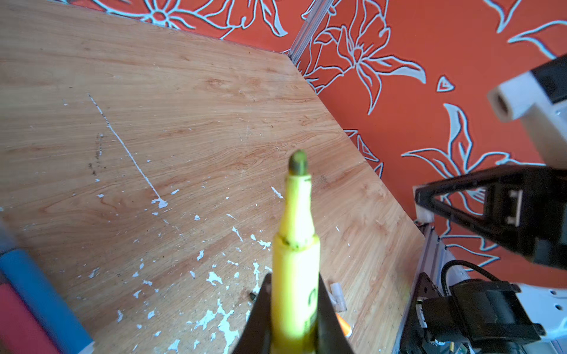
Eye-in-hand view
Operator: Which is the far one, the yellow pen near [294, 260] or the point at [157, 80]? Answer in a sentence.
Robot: When the yellow pen near [294, 260] and the point at [157, 80] are compared by camera distance, the farther is the point at [157, 80].
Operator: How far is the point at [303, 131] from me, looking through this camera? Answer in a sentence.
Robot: The point at [303, 131] lies at roughly 20.1 in from the camera.
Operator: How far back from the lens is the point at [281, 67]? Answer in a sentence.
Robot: From the viewpoint of this photo, the point at [281, 67] is 25.0 in away.
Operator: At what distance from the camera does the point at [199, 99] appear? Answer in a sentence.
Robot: The point at [199, 99] sits 14.6 in from the camera.
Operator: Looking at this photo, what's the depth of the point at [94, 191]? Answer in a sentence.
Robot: The z-distance from the camera to the point at [94, 191] is 8.5 in.
